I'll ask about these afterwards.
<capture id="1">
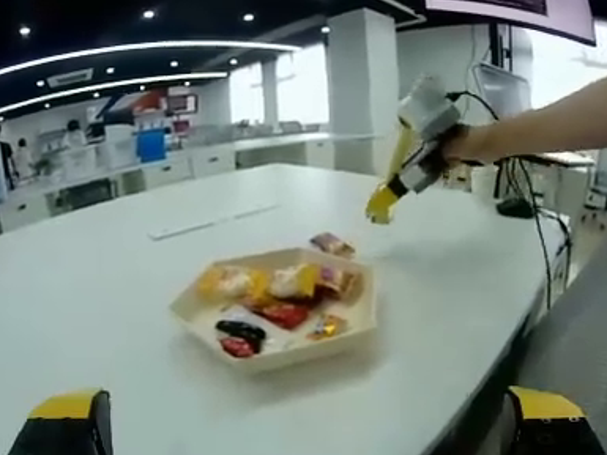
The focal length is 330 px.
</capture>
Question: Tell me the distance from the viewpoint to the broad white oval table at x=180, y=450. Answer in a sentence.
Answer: The broad white oval table at x=180, y=450 appears at a camera distance of 18 cm.

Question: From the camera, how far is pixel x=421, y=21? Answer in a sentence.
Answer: In camera coordinates, pixel x=421, y=21 has a depth of 413 cm.

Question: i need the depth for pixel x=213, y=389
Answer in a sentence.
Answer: The depth of pixel x=213, y=389 is 24 cm.

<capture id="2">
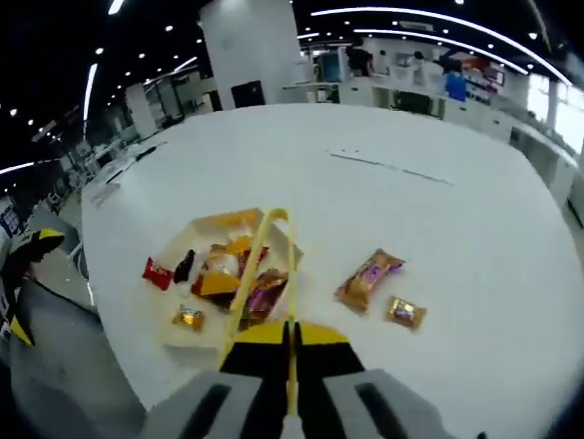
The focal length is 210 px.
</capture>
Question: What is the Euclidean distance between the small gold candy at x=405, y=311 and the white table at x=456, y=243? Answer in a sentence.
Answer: From the small gold candy at x=405, y=311 to the white table at x=456, y=243 it is 14 cm.

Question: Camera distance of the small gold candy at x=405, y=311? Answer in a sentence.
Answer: The camera is separated from the small gold candy at x=405, y=311 by 18 cm.

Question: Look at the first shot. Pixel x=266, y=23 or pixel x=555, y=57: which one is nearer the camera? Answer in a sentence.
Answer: Of pixel x=266, y=23 and pixel x=555, y=57, the one in front from the camera's view is pixel x=555, y=57.

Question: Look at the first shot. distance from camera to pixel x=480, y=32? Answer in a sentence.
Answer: The z-distance from the camera to pixel x=480, y=32 is 359 cm.

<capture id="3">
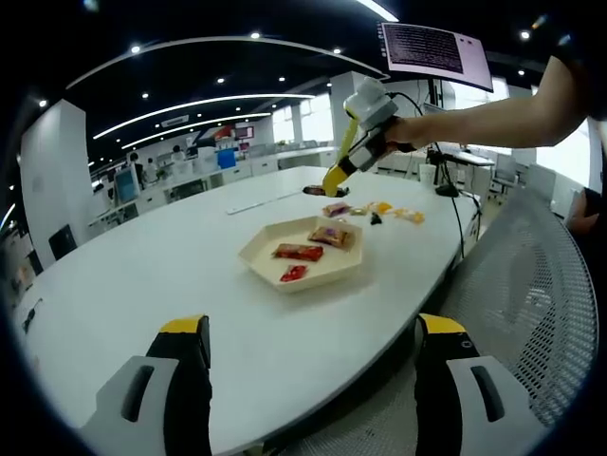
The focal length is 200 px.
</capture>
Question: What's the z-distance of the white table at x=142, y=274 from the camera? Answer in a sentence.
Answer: Looking through the camera, the white table at x=142, y=274 is about 32 cm away.

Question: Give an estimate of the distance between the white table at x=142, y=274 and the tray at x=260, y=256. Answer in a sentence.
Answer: Going straight from the white table at x=142, y=274 to the tray at x=260, y=256 covers 30 cm.

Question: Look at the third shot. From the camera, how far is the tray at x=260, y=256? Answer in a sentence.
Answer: The tray at x=260, y=256 lies at roughly 35 cm from the camera.

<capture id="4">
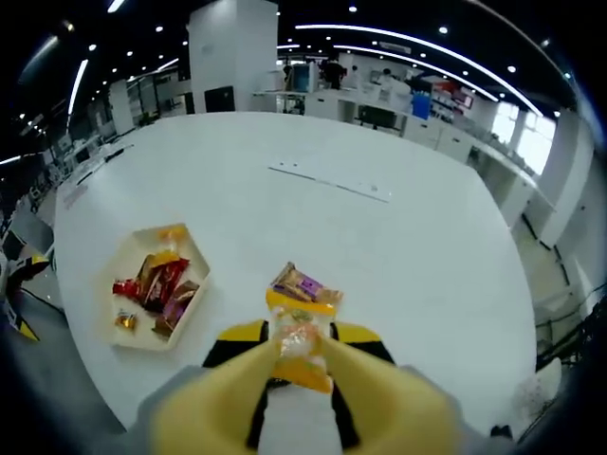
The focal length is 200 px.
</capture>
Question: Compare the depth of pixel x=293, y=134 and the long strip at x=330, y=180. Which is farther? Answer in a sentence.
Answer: As for pixel x=293, y=134 and the long strip at x=330, y=180, the farther away is pixel x=293, y=134.

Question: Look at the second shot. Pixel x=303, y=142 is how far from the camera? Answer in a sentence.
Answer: The estimated depth of pixel x=303, y=142 from the camera is 56 cm.

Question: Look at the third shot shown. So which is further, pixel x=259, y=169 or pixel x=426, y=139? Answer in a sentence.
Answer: Comparing pixel x=259, y=169 with pixel x=426, y=139, the object at greater depth is pixel x=259, y=169.

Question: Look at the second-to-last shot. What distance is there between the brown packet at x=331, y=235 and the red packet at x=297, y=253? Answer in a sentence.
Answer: The distance of the brown packet at x=331, y=235 from the red packet at x=297, y=253 is about 7 cm.

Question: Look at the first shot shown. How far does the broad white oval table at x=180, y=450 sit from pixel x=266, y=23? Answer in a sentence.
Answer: The 3D distance between pixel x=266, y=23 and the broad white oval table at x=180, y=450 comes to 537 cm.

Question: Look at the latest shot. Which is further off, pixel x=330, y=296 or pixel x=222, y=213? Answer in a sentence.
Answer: Ranking pixel x=330, y=296 and pixel x=222, y=213 by depth, the farther comes out as pixel x=222, y=213.

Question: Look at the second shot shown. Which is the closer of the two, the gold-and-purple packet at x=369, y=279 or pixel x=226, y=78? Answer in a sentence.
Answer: Comparing how far the gold-and-purple packet at x=369, y=279 and pixel x=226, y=78 are from the camera, the nearer is the gold-and-purple packet at x=369, y=279.

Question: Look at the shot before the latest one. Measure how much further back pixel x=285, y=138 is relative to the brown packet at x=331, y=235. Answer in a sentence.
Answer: Subtracting the depth of the brown packet at x=331, y=235 from that of pixel x=285, y=138 gives 503 cm.

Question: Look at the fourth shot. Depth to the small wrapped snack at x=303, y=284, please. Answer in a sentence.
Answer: From the lens, the small wrapped snack at x=303, y=284 is about 23 cm away.

